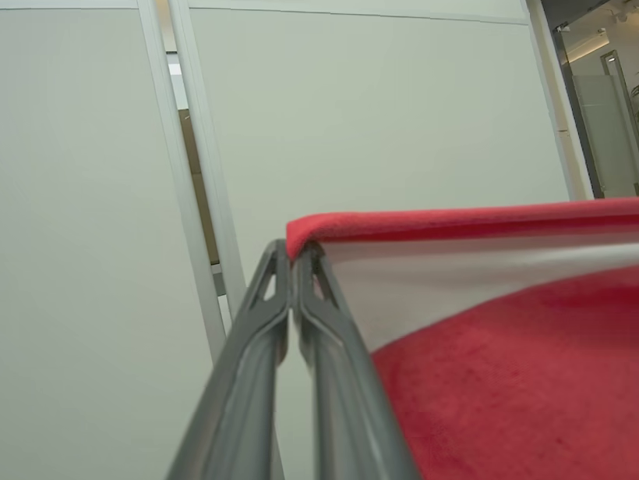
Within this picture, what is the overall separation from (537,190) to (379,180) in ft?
1.574

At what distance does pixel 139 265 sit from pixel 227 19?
0.528 metres

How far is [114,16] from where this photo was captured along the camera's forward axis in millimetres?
648

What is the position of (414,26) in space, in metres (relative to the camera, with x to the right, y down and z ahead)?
(0.236, -0.527, 0.951)

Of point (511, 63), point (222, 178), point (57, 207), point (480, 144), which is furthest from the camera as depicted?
point (511, 63)

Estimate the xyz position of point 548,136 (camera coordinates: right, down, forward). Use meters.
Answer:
(0.626, -0.286, 1.095)

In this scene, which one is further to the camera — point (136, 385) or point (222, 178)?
point (222, 178)

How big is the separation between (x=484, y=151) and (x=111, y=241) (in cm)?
88.0

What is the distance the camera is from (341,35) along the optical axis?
86.1 centimetres

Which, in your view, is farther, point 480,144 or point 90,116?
point 480,144

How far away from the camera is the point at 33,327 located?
53.9 centimetres

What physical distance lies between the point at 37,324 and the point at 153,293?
0.575 ft

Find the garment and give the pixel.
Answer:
(560,399)

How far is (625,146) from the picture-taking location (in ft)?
9.320

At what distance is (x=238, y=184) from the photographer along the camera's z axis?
28.25 inches

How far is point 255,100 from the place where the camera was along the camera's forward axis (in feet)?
2.475

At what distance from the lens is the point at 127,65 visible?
0.652 m

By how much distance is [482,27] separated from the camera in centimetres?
105.0
